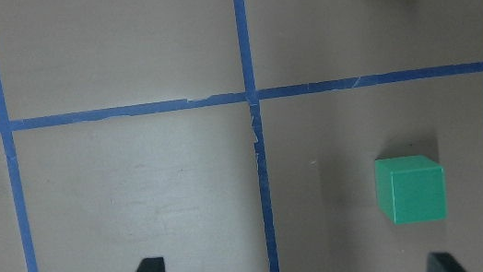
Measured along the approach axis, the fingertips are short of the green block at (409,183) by 0.225 metres.
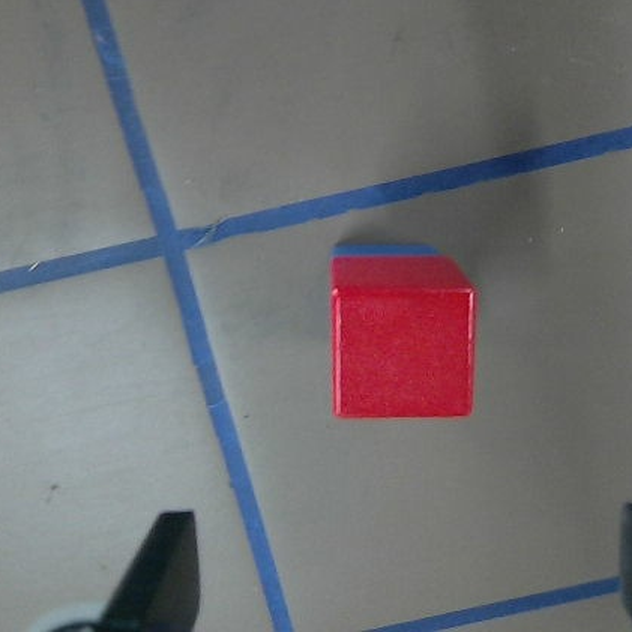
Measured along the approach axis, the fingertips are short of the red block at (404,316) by 0.085 metres.
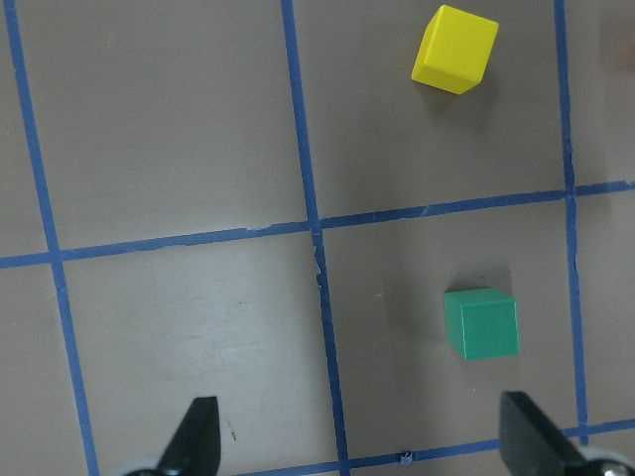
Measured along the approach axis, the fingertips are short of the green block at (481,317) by 0.233 metres.
